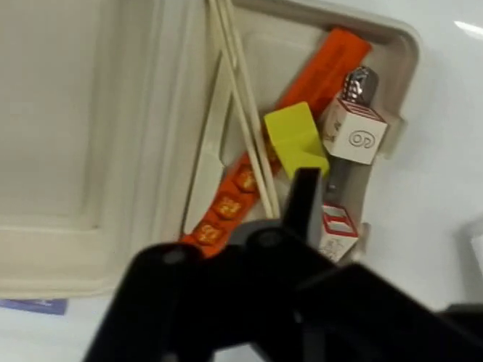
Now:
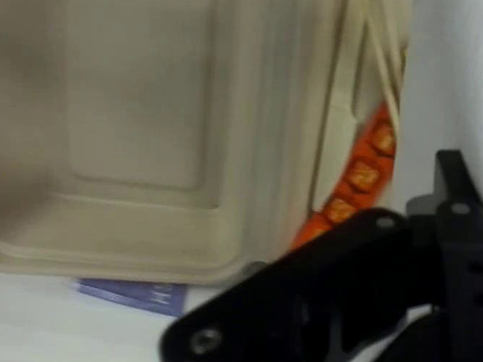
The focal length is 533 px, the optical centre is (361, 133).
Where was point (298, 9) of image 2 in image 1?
[173, 82]
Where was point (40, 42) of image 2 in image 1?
out of view
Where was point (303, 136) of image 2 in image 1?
[177, 176]
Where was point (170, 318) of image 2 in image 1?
[56, 317]
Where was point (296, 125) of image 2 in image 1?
[171, 167]
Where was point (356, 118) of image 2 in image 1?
[223, 163]
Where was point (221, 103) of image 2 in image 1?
[103, 145]
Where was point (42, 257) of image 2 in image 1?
out of view
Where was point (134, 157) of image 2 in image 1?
[20, 190]
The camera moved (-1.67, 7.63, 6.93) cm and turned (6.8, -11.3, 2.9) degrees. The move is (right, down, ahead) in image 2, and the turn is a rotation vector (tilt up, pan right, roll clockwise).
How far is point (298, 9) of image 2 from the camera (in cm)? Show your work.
Match in image 1: (173, 82)
Lens distortion: small
Corrected for the turn = (173, 82) rotated by (-6.8, 11.3, -2.9) degrees = (285, 153)
Parallax in y = 153 − 9 = 144 px
Pixels from centre = 153 − 133 = 20 px
Depth = (focal length × move down − pixels from centre × move ahead) ÷ parallax = (533 × 7.63 − 20 × 6.93) ÷ 144 = (4066.79 − 138.6) ÷ 144 = 3928.19 ÷ 144 = 27.3 cm
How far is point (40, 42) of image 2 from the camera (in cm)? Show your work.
Match in image 1: out of view, so can't triangulate
Depth ≈ 28.0 cm
